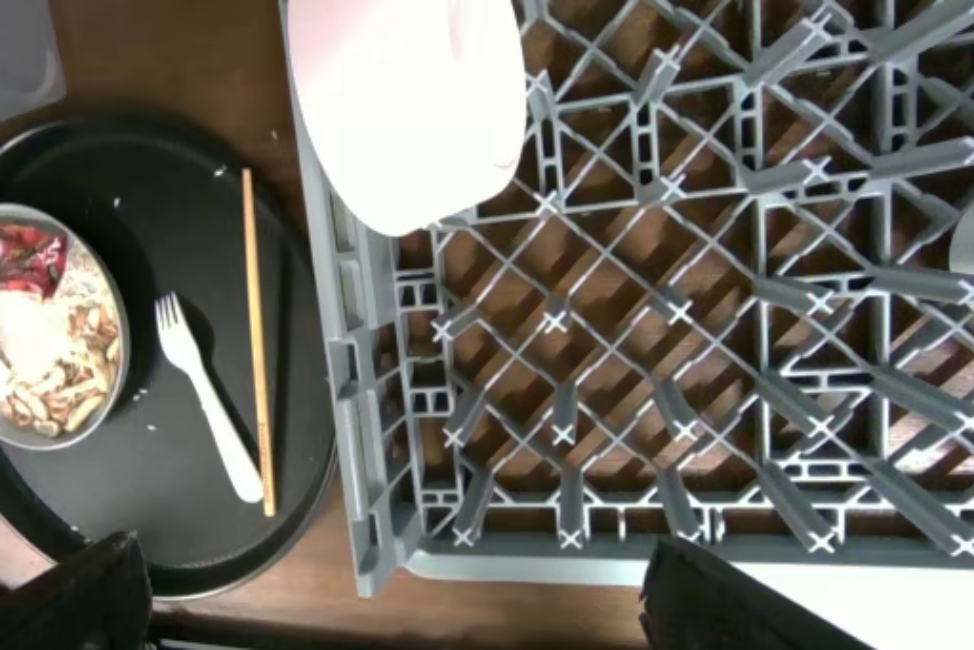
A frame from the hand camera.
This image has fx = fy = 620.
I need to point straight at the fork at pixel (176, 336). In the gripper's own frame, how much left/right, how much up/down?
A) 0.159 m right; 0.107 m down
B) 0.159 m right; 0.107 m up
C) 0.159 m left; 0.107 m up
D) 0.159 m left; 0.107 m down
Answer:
D
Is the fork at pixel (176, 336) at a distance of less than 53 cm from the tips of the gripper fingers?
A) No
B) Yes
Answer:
B
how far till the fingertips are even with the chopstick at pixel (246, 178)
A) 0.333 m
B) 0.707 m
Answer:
A
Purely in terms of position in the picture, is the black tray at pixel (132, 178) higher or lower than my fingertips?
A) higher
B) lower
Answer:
A
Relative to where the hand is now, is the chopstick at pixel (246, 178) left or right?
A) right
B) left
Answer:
B
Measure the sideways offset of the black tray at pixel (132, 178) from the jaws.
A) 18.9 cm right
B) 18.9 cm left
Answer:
B
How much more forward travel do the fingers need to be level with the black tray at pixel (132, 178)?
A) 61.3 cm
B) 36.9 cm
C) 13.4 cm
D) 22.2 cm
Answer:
B
